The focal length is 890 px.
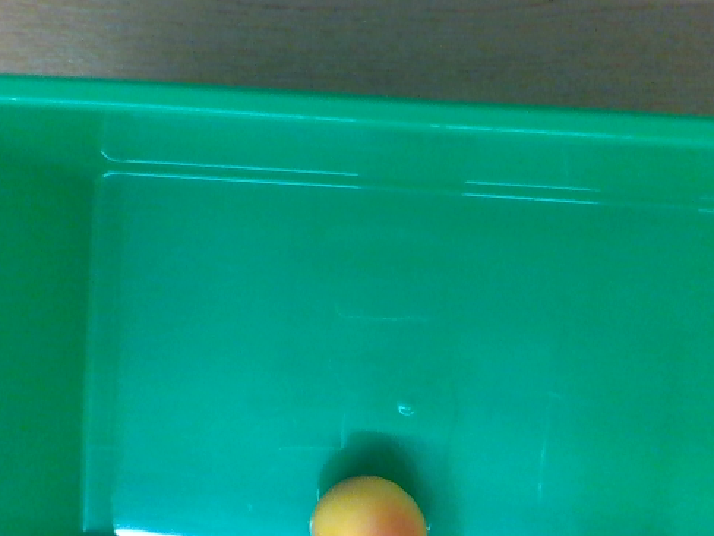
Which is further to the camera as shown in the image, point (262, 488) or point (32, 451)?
point (262, 488)

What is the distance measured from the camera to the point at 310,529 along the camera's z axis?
1.493ft

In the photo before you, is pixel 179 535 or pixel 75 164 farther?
pixel 179 535

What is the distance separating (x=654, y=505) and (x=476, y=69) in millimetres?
248

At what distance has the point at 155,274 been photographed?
1.551 feet

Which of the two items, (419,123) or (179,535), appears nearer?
(419,123)

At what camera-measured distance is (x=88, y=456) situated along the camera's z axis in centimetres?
48.2

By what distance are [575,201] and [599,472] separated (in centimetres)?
14.4

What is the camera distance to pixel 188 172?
1.534 feet

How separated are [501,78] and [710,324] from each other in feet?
0.549

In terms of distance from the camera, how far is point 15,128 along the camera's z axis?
0.374 meters

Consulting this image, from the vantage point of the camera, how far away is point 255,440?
0.480m

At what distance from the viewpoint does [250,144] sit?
0.399m

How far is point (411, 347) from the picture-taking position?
473 millimetres

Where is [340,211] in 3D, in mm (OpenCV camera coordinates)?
(-9, -30, 467)

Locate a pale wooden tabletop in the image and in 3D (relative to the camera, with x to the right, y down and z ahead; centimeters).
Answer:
[46,0], at (-16.1, -13.9, 46.7)

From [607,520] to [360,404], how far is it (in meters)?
0.145

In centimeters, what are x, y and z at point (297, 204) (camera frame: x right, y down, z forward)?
(-3.1, -3.3, 46.7)
